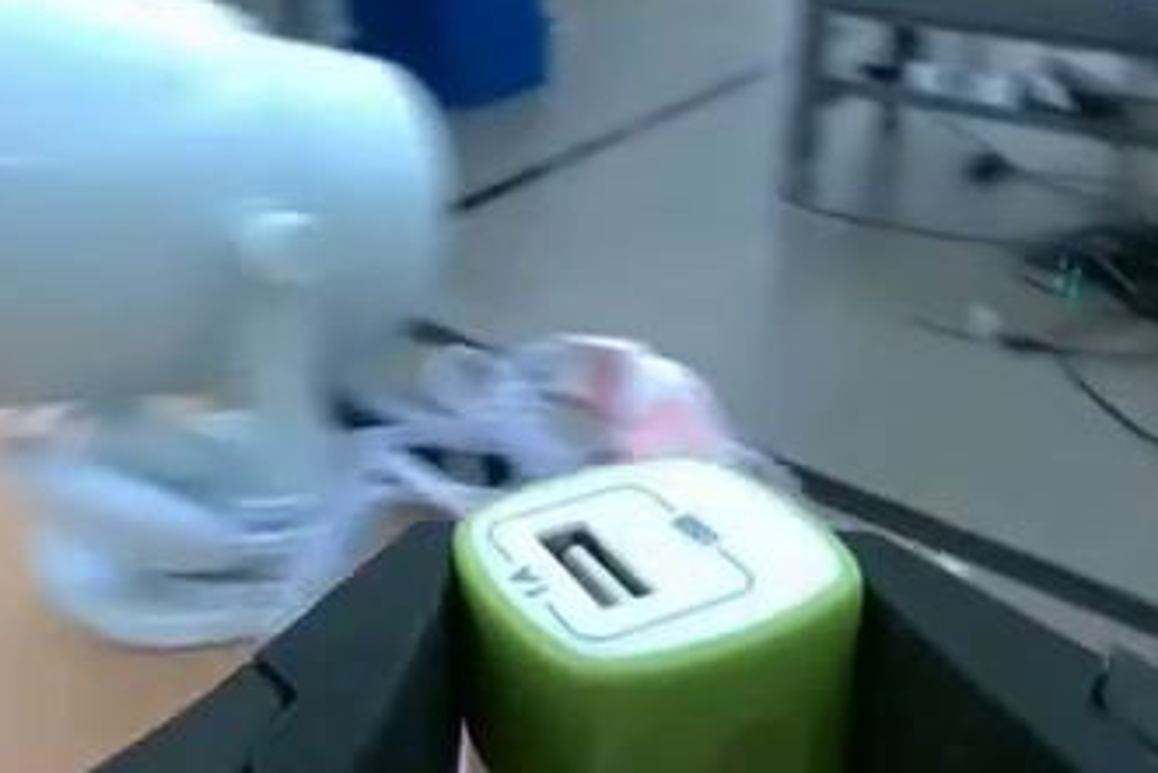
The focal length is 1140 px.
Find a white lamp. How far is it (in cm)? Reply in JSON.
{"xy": [96, 190], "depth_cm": 23.0}
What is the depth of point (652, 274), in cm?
238.0
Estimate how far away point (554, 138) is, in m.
3.132
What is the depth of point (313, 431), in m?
0.286
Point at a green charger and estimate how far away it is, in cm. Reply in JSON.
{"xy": [655, 582], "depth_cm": 8.6}
